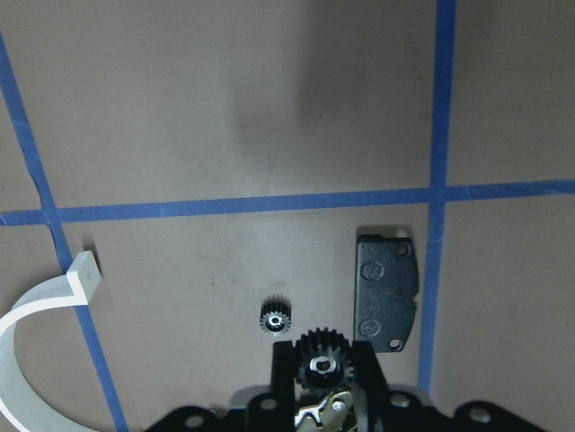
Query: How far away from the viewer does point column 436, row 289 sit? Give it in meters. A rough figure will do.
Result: That's 0.27 m.
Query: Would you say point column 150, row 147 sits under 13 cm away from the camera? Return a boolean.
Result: False
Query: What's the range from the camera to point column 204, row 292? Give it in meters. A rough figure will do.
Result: Depth: 0.27 m.
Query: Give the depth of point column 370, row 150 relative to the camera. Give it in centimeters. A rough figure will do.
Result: That's 23 cm.
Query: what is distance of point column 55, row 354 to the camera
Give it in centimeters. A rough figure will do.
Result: The camera is 29 cm from point column 55, row 354.
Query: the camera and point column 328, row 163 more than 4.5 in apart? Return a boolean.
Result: True
